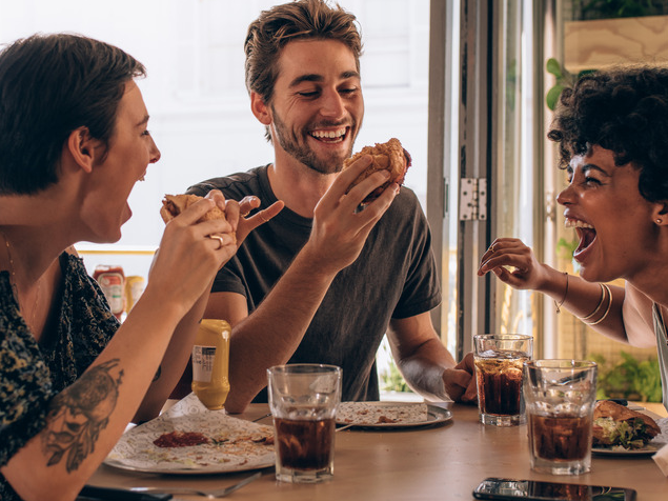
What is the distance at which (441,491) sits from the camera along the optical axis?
3.39 feet

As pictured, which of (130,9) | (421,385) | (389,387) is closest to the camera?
(421,385)

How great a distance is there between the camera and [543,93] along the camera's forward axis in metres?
3.01

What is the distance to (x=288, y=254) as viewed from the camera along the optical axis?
217 centimetres

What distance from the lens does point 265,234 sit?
217 centimetres

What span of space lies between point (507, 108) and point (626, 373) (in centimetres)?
113

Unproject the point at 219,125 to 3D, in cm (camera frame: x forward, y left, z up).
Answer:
(669, 96, 104)

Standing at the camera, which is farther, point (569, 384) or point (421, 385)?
point (421, 385)

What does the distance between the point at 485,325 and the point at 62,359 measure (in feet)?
5.67

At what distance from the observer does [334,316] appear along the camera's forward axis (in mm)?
2136

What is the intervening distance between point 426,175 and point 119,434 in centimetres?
207

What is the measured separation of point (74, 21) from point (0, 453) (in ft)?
19.5

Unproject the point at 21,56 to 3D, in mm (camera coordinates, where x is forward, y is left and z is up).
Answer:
(1227, 486, 302)

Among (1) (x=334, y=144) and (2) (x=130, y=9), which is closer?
(1) (x=334, y=144)

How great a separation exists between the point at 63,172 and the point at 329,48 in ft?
3.45

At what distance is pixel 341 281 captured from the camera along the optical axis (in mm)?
2163

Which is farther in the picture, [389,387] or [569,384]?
[389,387]

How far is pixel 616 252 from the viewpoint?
175 centimetres

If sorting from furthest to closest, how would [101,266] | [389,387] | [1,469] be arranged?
[389,387], [101,266], [1,469]

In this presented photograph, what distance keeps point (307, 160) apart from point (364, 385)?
654mm

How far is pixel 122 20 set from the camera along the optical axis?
20.5 feet

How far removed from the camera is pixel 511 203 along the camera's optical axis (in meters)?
2.93

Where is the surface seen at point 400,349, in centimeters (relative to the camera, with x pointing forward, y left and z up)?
(230, -19, -28)
